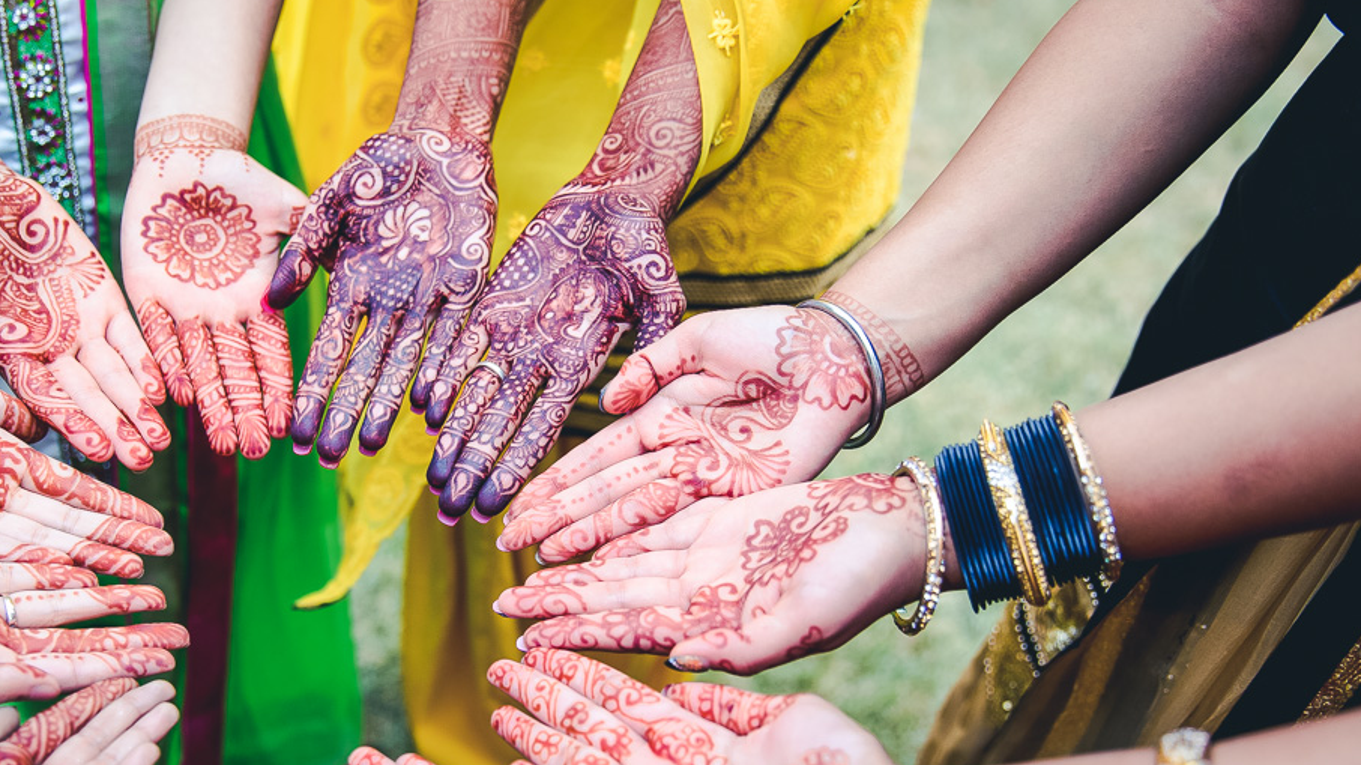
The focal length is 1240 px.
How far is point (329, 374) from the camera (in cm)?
57.4
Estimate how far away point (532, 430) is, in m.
0.561
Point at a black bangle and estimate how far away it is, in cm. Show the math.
Location: (975, 526)
Edges: (954, 447), (995, 601)
Size in the image = sqrt((995 - 954)**2 + (601 - 447)**2) = 159 px
Actual size ~ 6.3 cm
Distance from the camera = focal length * actual size / size in the image = 1240 * 6.3 / 159 = 49.1 cm
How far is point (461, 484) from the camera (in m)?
0.547
